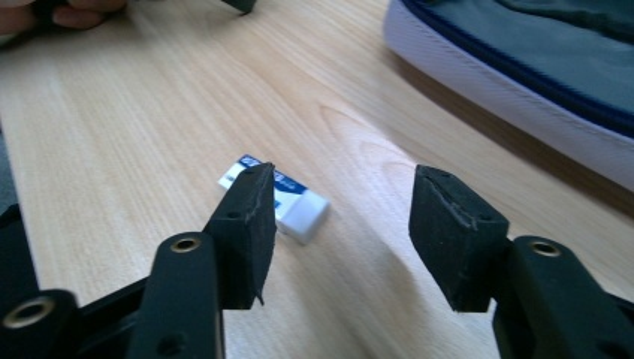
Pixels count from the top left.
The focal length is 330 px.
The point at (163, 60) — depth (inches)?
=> 7.9 inches
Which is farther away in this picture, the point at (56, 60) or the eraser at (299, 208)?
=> the point at (56, 60)
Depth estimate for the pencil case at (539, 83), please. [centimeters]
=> 10.5 centimeters
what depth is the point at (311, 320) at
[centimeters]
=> 10.8 centimeters
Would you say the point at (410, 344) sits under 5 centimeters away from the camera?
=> no
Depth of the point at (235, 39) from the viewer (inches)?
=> 8.1 inches
